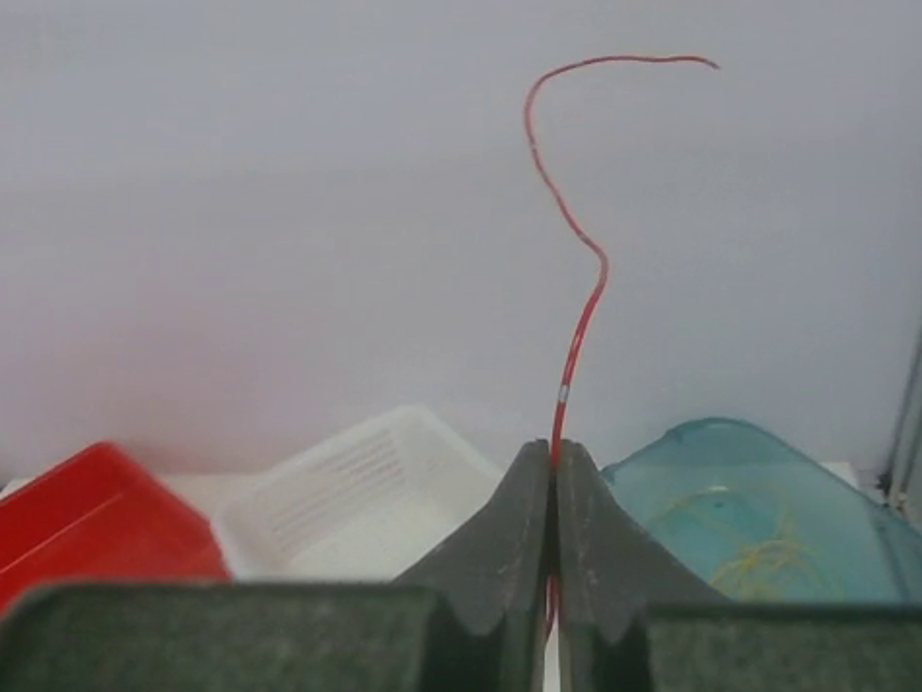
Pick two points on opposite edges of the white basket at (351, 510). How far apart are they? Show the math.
Physical size ≈ 27.0 cm
Opposite edges: (234, 573), (472, 450)
Size in the image = √((472 − 234)² + (573 − 450)²) = 268 px
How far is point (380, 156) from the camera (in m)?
0.71
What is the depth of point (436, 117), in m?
0.69
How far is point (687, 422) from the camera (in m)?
0.88
